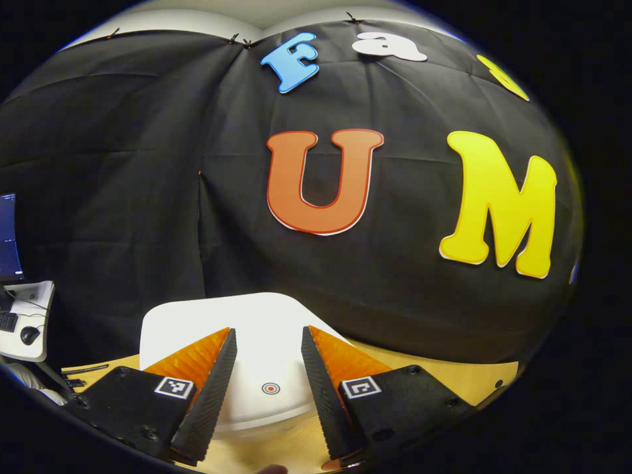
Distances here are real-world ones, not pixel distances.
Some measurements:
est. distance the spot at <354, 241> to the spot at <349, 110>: 352 millimeters
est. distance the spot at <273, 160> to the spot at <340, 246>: 302 millimeters
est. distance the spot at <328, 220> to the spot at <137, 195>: 589 millimeters
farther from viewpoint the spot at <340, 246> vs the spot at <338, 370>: the spot at <340, 246>
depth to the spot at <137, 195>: 474 millimeters
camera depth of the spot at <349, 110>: 418 millimeters
